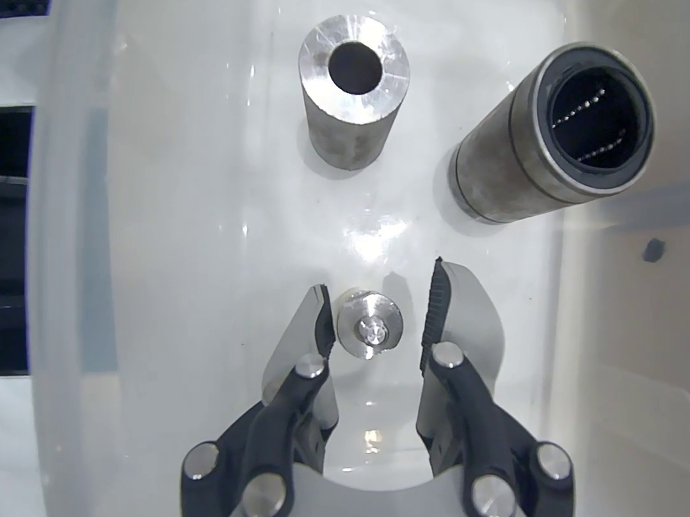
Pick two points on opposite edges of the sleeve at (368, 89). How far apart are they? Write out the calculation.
Physical size ≈ 3.7 cm
Edge pixels: (303, 100), (409, 83)
Size in the image = √((409 − 303)² + (100 − 83)²) = 107 px
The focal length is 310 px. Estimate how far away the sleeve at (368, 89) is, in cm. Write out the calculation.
Depth = focal length × physical size ÷ size in the image = 310 × 3.7 ÷ 107 = 10.7 cm
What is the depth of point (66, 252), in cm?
13.3
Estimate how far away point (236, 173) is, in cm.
14.4
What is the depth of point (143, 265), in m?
0.140
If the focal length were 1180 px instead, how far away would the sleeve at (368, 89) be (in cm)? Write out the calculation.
Depth = focal length × physical size ÷ size in the image = 1180 × 3.7 ÷ 107 = 40.8 cm
